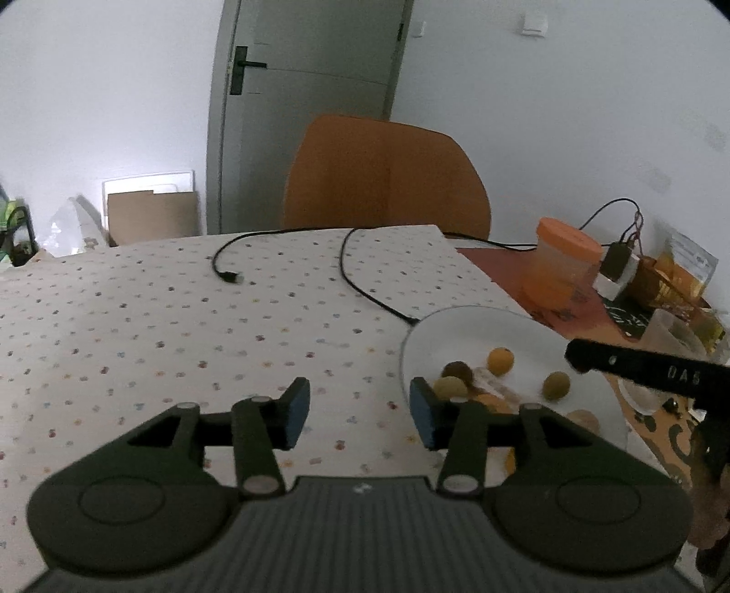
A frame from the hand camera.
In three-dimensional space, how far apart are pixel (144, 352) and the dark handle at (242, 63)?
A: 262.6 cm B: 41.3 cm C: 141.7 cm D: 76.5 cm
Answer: C: 141.7 cm
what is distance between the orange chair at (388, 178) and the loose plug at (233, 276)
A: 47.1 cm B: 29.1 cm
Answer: A: 47.1 cm
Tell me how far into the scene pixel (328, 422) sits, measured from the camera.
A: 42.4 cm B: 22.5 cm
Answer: B: 22.5 cm
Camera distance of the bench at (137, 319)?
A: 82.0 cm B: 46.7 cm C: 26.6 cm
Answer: C: 26.6 cm
